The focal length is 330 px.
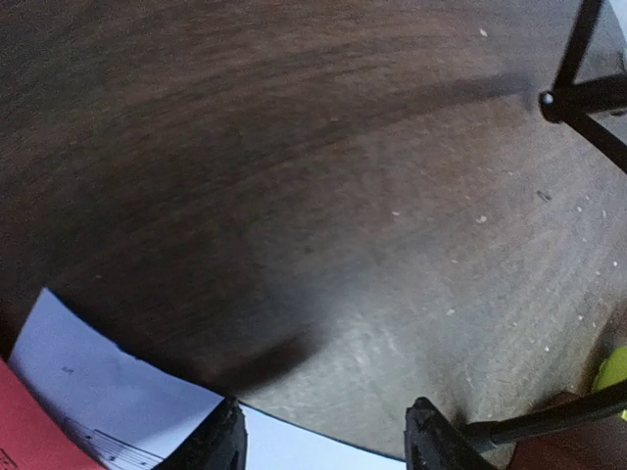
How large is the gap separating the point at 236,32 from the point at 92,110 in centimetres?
5.7

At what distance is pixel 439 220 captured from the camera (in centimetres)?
13.8

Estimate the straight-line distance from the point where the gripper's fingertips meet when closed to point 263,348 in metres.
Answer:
0.03

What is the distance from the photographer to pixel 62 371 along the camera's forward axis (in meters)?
0.08

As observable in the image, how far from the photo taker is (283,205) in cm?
11.0

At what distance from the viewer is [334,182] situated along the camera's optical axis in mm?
118

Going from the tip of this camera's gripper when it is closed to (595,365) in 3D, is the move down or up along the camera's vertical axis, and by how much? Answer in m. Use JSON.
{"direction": "down", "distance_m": 0.072}

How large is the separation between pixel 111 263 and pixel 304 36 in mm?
106

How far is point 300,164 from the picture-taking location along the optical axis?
112 millimetres

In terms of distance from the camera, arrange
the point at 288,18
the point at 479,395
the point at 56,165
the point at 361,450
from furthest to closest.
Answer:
the point at 479,395
the point at 361,450
the point at 288,18
the point at 56,165

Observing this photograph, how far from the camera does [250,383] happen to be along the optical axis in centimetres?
10.8

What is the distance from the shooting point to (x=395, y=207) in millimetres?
129

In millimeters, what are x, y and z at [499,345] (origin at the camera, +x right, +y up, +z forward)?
(100, -57, 163)

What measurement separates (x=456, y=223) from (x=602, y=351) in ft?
0.94

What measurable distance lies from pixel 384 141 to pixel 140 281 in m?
0.10

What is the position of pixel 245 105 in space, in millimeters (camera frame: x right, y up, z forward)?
(-26, 47, 103)

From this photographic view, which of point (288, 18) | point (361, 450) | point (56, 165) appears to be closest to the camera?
point (56, 165)

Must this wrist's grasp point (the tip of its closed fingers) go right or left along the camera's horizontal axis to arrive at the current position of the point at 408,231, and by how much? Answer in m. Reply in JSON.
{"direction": "right", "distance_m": 0.034}

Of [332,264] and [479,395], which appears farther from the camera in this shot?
[479,395]

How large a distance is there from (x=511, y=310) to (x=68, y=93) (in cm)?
22.9

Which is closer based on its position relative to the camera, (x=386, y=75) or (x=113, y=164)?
(x=113, y=164)

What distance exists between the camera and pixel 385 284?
12.9cm

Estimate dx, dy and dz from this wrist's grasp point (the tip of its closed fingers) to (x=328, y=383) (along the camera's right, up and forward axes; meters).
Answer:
(0.002, -0.001, 0.028)

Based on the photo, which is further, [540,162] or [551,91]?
[540,162]

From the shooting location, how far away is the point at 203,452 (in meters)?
0.06

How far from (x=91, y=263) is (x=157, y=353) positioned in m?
0.04

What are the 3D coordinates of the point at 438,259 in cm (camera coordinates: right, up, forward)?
(5.1, -0.7, 13.9)
